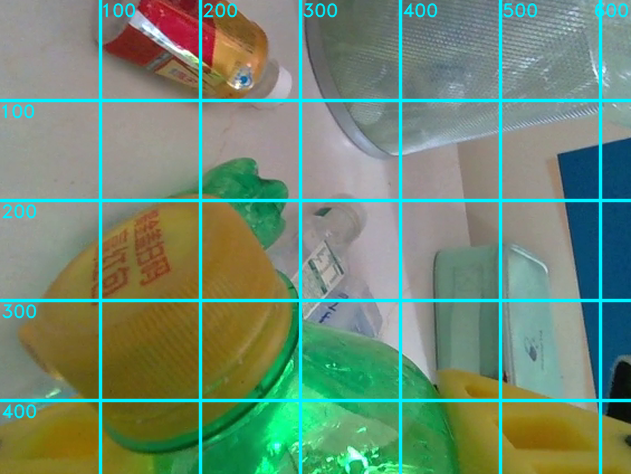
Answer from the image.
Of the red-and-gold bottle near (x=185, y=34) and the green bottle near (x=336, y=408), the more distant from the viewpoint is the red-and-gold bottle.
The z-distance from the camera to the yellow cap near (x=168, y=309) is five centimetres.
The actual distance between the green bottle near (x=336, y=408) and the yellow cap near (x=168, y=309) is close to three centimetres.
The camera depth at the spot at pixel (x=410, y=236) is fifty-three centimetres.
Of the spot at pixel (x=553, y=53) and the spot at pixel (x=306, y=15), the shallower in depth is the spot at pixel (x=553, y=53).
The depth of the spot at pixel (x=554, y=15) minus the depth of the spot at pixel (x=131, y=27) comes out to seven centimetres.
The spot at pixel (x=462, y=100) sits thirty-eight centimetres from the camera.
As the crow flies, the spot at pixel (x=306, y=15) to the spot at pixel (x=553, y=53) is twenty-three centimetres.
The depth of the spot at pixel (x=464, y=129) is forty-two centimetres.
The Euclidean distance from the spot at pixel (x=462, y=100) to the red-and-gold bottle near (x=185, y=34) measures twenty-four centimetres.
